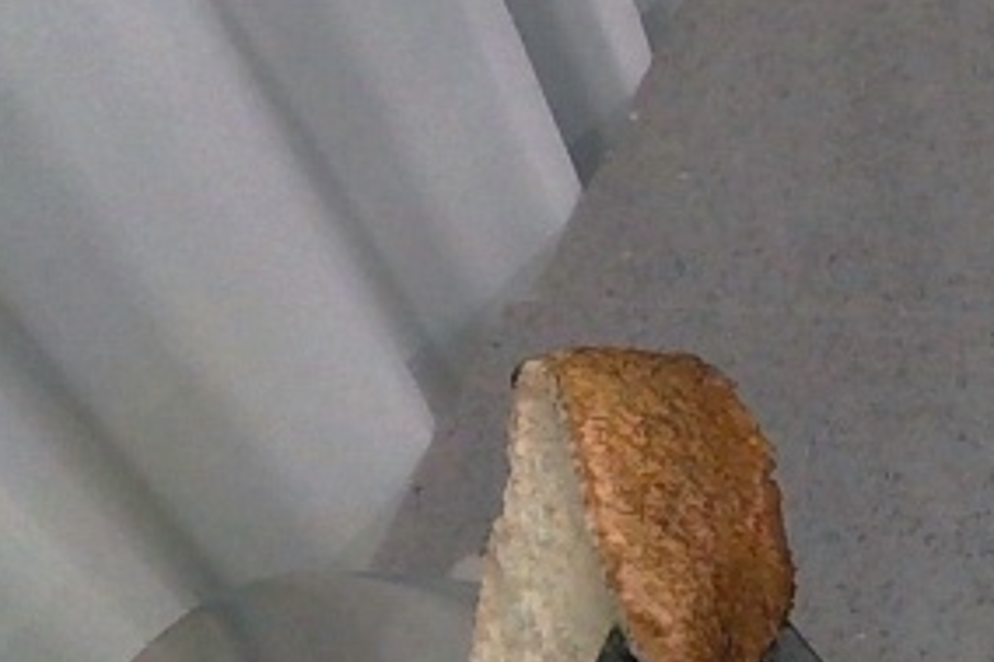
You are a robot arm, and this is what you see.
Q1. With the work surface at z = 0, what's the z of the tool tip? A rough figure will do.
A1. 31 cm.

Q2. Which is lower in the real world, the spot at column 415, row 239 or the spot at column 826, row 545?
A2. The spot at column 826, row 545.

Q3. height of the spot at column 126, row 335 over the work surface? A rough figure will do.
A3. 14 cm.

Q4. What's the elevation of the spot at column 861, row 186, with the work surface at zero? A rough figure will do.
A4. 0 cm.

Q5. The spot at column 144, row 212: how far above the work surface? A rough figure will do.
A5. 17 cm.

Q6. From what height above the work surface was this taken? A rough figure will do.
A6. 39 cm.

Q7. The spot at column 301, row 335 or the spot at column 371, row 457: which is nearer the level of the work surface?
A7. The spot at column 371, row 457.

